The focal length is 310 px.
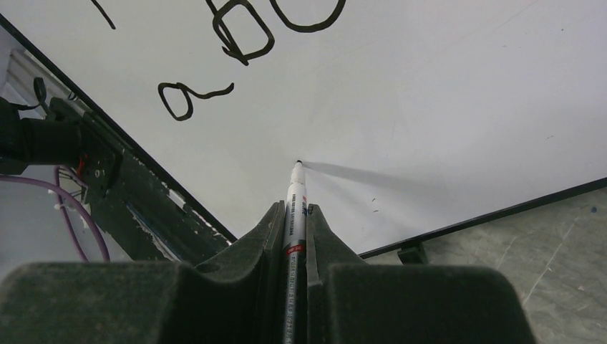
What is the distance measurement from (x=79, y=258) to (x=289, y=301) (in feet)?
1.714

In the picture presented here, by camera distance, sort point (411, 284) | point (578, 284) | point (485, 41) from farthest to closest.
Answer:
point (578, 284) > point (485, 41) > point (411, 284)

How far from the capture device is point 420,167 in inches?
7.22

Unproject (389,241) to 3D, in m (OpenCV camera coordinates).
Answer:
(0.057, 0.050, 0.220)

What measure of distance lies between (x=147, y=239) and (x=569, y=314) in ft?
1.348

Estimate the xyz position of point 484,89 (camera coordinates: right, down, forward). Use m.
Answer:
(0.085, -0.040, 0.150)

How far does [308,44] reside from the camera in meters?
0.154

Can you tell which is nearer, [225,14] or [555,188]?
[225,14]

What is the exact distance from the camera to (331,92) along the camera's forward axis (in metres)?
0.166

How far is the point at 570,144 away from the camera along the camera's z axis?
0.158 meters

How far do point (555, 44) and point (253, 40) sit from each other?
0.455 feet

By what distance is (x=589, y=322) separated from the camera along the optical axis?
0.613 ft

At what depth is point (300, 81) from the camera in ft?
0.545

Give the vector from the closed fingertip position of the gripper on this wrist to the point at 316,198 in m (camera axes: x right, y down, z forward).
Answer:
(0.010, 0.000, 0.060)

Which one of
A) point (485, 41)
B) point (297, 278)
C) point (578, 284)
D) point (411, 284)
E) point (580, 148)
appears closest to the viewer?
point (411, 284)

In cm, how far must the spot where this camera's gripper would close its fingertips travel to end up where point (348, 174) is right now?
5.7

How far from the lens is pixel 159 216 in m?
0.376

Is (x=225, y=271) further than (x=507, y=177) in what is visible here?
No

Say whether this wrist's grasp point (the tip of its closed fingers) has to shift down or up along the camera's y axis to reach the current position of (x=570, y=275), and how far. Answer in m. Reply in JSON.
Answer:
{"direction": "down", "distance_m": 0.046}

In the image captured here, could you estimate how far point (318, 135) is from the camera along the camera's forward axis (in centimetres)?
18.2

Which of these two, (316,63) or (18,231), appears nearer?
(316,63)

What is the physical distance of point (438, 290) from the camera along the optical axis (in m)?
0.033

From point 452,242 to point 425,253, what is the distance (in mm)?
21

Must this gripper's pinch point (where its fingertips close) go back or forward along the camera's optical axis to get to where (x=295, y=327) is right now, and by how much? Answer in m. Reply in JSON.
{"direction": "back", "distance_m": 0.074}

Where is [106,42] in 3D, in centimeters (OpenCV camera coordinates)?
(-11.7, -7.3, 17.7)

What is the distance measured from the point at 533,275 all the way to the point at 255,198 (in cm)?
19.2

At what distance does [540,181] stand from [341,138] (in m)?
0.114
